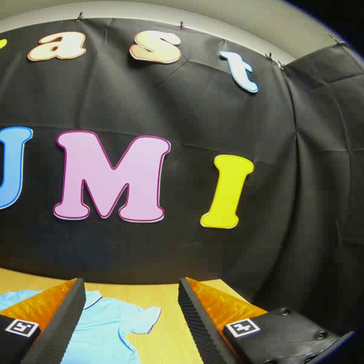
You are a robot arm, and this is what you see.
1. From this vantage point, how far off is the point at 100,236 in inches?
roughly 22 inches
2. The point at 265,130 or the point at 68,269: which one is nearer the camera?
the point at 68,269
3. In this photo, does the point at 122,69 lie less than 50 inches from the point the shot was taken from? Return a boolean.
true
